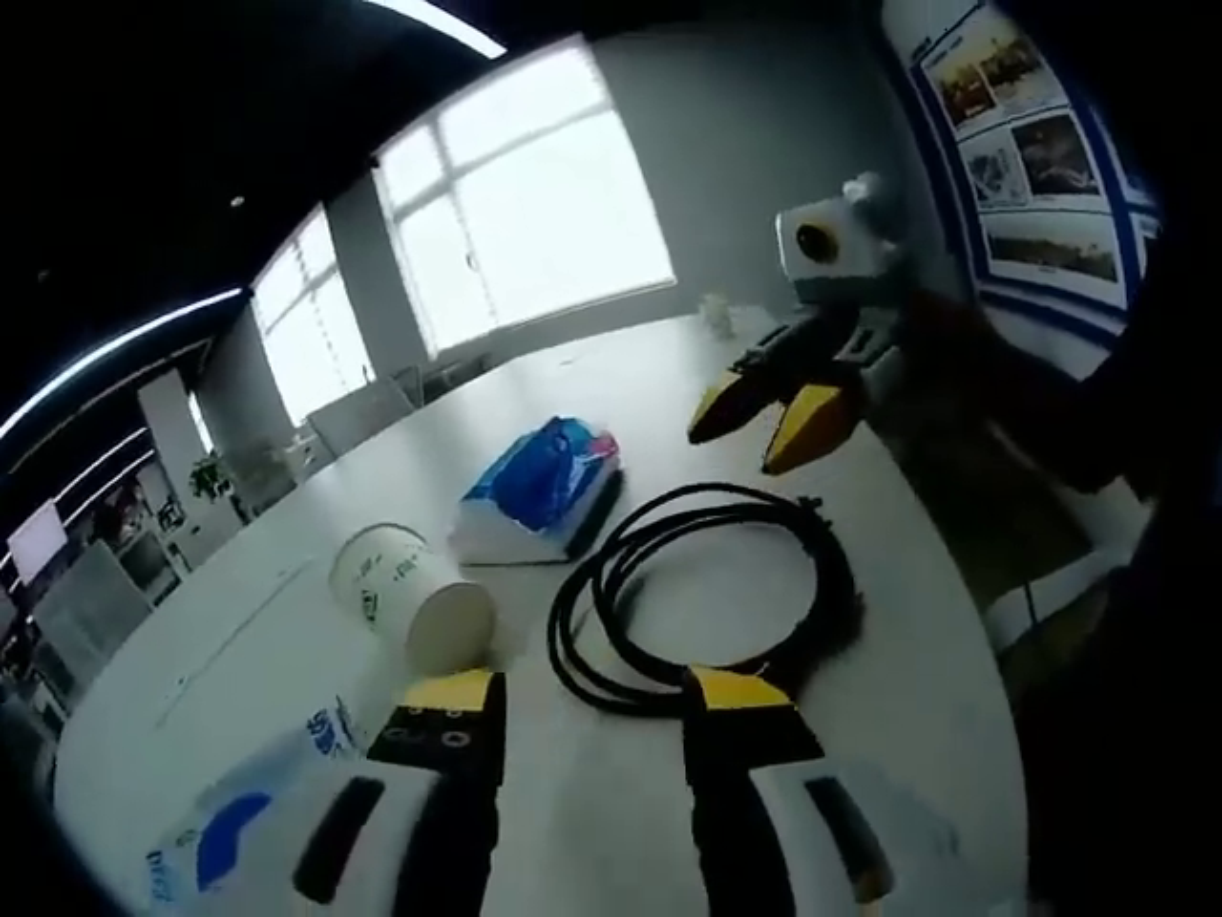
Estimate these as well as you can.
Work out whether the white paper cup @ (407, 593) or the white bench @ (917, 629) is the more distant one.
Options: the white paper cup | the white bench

the white paper cup

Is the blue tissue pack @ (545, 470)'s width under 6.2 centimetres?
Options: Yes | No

No

